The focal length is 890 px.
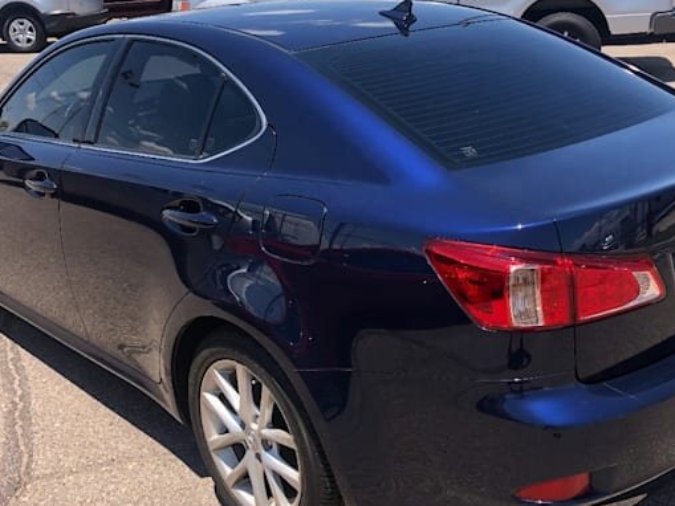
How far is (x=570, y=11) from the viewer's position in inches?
410

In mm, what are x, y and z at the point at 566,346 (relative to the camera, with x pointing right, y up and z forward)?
(560, -228, 2157)

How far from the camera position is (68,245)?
353 centimetres

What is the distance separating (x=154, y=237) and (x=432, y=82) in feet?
3.48

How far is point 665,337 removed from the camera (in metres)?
2.31

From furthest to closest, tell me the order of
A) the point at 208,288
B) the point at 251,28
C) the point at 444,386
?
the point at 251,28 > the point at 208,288 > the point at 444,386

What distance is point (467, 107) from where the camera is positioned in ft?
9.15

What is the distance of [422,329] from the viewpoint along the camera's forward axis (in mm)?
2232

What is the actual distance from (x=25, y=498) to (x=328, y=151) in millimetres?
1731

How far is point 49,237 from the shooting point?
12.0 ft

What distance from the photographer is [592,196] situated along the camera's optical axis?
2243 millimetres

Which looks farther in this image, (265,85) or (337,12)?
(337,12)

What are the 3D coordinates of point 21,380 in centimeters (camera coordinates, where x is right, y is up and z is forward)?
(-143, -58, 416)

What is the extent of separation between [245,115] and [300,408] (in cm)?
96

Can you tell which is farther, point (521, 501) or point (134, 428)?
point (134, 428)

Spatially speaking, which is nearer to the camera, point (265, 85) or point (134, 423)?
point (265, 85)

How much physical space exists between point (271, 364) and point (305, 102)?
797mm

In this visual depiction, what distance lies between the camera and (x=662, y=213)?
2.25m

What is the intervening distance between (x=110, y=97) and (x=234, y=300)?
1278 mm

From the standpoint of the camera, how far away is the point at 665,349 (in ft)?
7.63

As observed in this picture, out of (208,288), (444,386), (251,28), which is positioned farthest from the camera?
(251,28)

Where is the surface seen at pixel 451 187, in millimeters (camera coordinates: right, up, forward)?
(302, 174, 2340)

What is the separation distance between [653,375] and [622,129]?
0.88m
